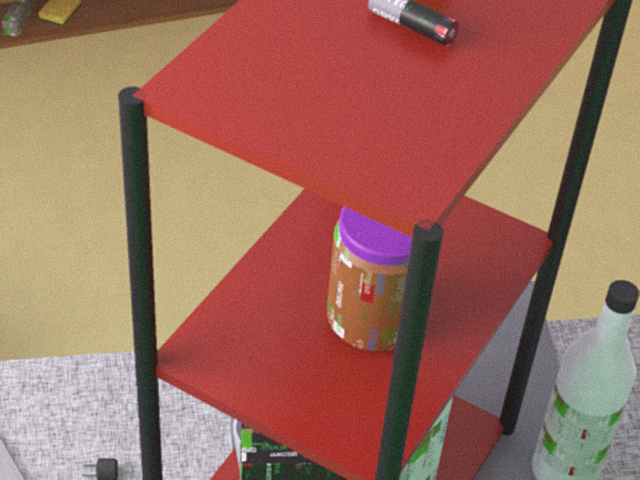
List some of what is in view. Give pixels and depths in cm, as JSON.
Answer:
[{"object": "battery", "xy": [417, 19], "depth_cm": 102.8}, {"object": "charger", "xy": [103, 469], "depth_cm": 146.6}]

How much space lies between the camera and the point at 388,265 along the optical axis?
1134mm

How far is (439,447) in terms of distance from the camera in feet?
4.639

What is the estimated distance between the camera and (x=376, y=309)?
116.9cm

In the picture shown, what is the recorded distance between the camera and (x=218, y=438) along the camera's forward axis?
153.2cm

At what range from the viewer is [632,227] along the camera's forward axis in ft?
10.095

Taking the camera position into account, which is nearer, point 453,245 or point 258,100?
point 258,100

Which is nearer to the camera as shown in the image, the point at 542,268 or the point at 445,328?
the point at 445,328

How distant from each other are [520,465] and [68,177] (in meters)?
1.793

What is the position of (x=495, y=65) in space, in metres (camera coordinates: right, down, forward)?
(0.133, -0.132, 1.021)

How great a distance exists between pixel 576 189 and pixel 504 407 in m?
0.349

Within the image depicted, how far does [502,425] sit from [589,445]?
0.138m

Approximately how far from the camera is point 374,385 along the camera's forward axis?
3.903 ft

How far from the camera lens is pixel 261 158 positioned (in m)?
0.939

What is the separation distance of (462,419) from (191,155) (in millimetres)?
1720

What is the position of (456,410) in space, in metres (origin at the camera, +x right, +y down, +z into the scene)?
(0.158, 0.197, 1.559)

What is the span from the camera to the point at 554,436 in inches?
57.02
